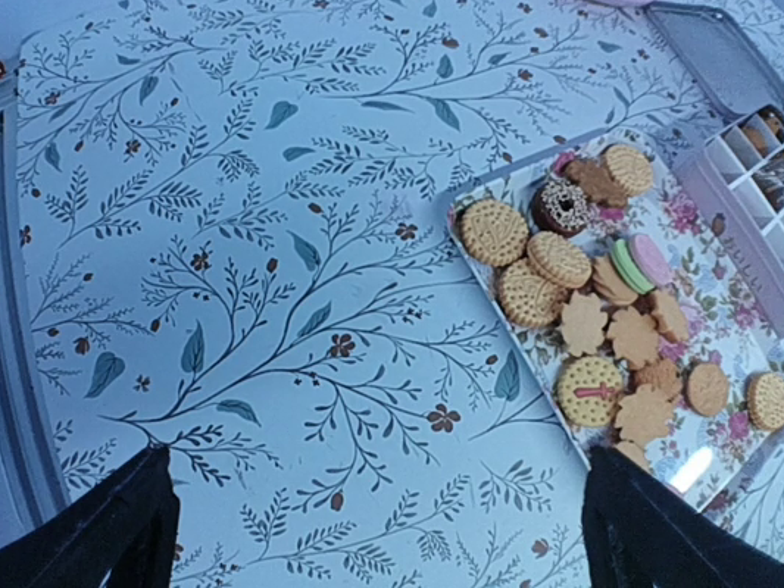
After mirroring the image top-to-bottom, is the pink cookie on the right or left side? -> right
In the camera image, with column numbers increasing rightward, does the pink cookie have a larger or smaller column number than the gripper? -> larger
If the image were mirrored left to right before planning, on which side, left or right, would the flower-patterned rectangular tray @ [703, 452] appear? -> left
